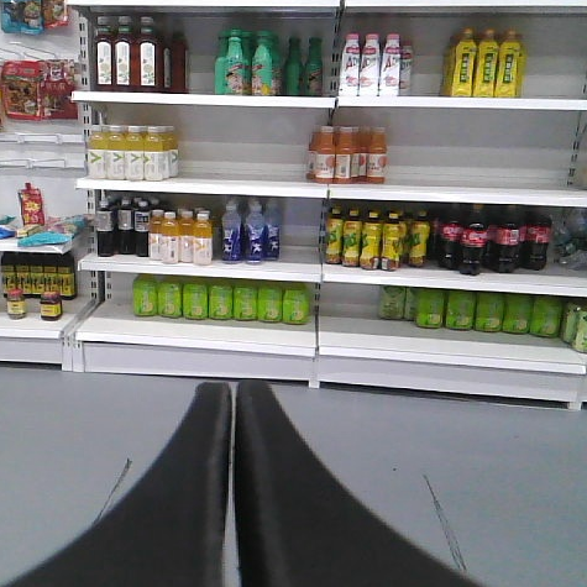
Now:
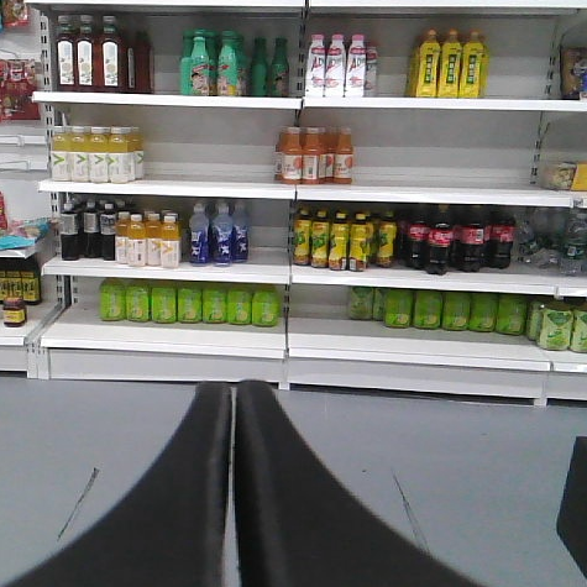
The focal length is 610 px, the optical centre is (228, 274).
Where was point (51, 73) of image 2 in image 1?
[89, 73]
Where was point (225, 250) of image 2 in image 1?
[257, 248]
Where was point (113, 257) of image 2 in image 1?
[146, 254]
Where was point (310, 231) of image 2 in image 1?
[342, 230]
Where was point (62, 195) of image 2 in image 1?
[98, 193]
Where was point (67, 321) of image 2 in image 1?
[101, 316]
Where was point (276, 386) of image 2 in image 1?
[306, 384]
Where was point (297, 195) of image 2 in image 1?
[329, 194]
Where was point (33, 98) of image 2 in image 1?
[72, 97]
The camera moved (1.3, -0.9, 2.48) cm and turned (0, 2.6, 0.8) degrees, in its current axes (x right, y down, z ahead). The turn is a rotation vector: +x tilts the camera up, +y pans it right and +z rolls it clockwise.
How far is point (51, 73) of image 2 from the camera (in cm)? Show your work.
In image 1: (89, 73)
Lens distortion: small
Without the rotation = (89, 73) rotated by (0, -2.6, -0.8) degrees = (57, 73)
Disparity in x = 57 - 51 = 6 px, too small to triangulate
Estimated depth ~ 221.5 cm
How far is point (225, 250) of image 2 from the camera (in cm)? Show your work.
In image 1: (257, 248)
Lens distortion: small
Without the rotation = (257, 248) rotated by (0, -2.6, -0.8) degrees = (229, 248)
Disparity in x = 229 - 225 = 4 px, too small to triangulate
Estimated depth ~ 214.0 cm
